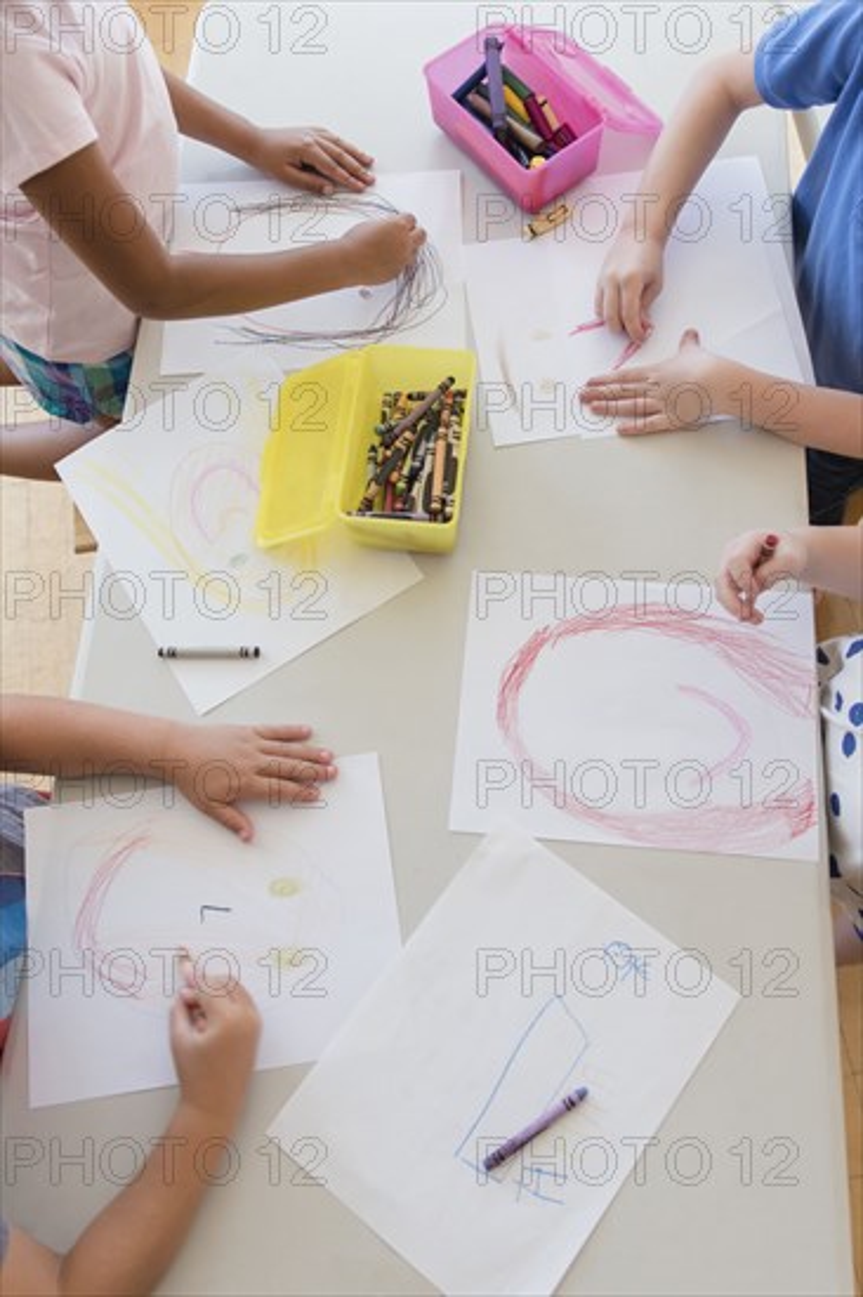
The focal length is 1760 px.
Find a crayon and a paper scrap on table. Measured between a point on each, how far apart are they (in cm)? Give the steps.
Crayon: pixel (439, 456), depth ≈ 134.9 cm
Paper scrap on table: pixel (201, 906), depth ≈ 124.7 cm
Offset across the image ≈ 37.1 cm
Depth offset = 134.9 − 124.7 = 10.2 cm
Distance = √(offset across the image² + depth offset²) = √(37.1² + 10.2²) = 38.5 cm
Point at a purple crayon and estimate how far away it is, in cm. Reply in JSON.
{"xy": [536, 1128], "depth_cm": 117.2}
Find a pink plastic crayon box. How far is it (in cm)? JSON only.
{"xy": [562, 93], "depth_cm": 149.9}
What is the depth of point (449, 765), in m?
1.270
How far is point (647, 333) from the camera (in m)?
1.424
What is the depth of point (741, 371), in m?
1.370
